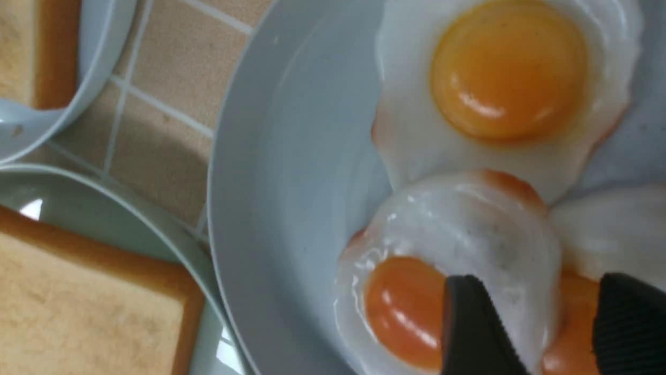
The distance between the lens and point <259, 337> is 0.169 m.
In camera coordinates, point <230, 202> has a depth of 0.167 m.
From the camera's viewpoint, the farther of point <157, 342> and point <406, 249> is point <157, 342>.
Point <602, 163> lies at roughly 0.132 m from the camera.
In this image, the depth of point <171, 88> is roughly 0.184 m.
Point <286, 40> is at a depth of 0.153 m.
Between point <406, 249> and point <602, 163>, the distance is 0.059 m.
